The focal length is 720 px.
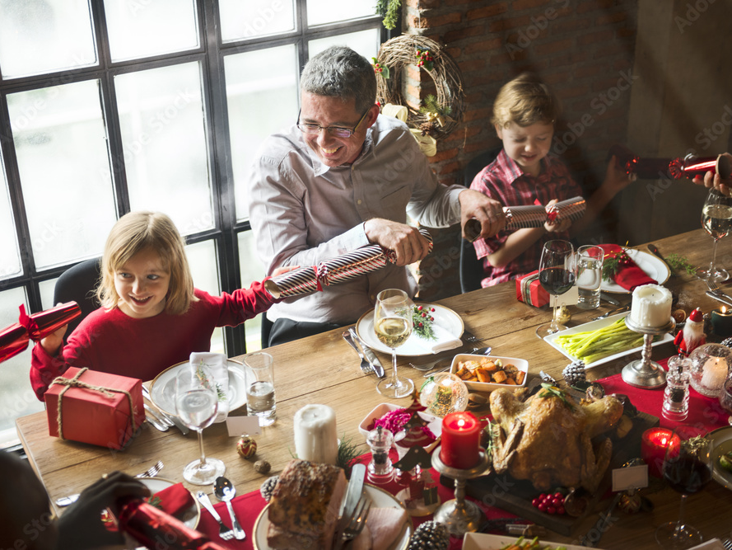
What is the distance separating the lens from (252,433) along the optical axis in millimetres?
1714

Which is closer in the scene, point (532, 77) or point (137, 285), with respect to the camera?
point (137, 285)

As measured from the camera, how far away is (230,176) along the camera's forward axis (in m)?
2.94

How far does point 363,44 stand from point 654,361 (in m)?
1.90

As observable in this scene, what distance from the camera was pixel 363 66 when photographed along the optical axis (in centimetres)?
231

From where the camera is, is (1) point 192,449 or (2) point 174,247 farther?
(2) point 174,247

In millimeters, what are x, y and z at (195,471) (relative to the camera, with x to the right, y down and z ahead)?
(-380, 437, 1598)

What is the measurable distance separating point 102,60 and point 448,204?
4.41 ft

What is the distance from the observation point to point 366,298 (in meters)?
2.53

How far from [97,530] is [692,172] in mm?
2154

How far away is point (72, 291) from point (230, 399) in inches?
29.5

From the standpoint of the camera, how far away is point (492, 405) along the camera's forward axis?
155 centimetres

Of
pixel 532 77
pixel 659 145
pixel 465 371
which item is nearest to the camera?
pixel 465 371

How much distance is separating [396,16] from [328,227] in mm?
1089

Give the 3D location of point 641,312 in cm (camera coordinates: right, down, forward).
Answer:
(70, 9, 182)

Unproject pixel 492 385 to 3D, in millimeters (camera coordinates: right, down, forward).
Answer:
(312, 272, 1768)

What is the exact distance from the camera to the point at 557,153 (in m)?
3.62

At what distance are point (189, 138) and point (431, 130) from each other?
101cm

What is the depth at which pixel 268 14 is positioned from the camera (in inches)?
111

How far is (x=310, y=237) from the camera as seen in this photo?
100 inches

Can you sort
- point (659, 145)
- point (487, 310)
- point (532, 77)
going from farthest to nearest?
point (659, 145) → point (532, 77) → point (487, 310)

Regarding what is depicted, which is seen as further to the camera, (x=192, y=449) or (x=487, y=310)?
(x=487, y=310)

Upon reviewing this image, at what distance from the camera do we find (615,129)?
371 cm
